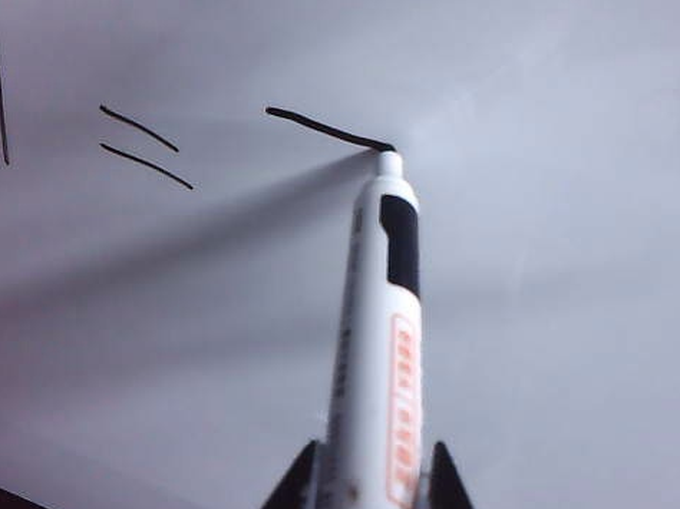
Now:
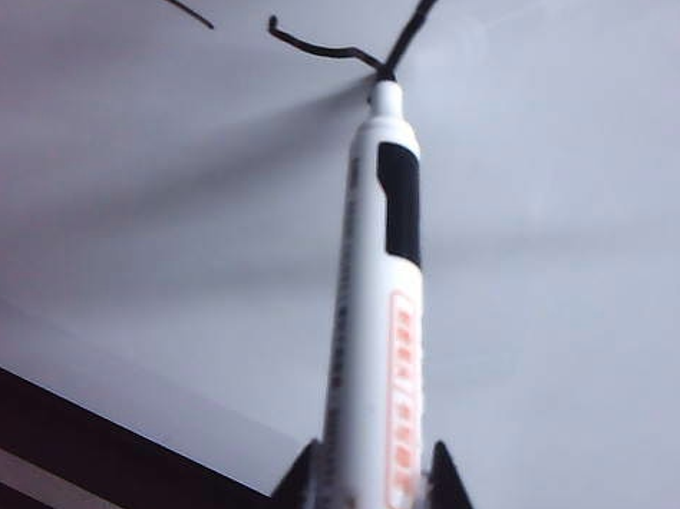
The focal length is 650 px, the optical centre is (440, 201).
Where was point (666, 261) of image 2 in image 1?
[577, 363]
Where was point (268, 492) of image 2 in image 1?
out of view
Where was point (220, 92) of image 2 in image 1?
[198, 237]
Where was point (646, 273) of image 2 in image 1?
[563, 373]
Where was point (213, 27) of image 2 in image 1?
[192, 188]
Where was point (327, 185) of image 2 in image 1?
[292, 309]
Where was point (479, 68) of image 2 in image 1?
hidden
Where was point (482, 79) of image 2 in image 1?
hidden
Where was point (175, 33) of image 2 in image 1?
[160, 192]
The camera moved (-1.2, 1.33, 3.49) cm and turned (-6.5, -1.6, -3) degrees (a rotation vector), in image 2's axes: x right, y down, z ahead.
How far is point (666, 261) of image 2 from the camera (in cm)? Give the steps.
Same point in image 1: (577, 363)
Lens distortion: small
Without the rotation = (577, 363) rotated by (6.5, 1.6, 3) degrees = (586, 295)
Parallax in x = 586 − 666 = -80 px
Pixels from centre = 586 − 440 = 146 px
Depth = (focal length × move right − pixels from centre × move ahead) ÷ parallax = (650 × (-1.2) − 146 × 3.49) ÷ (-80) = (-780 − 509.54) ÷ (-80) = -1289.54 ÷ (-80) = 16.1 cm
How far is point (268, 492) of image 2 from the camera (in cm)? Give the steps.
Same point in image 1: out of view, so can't triangulate
Estimated depth ≈ 37.3 cm
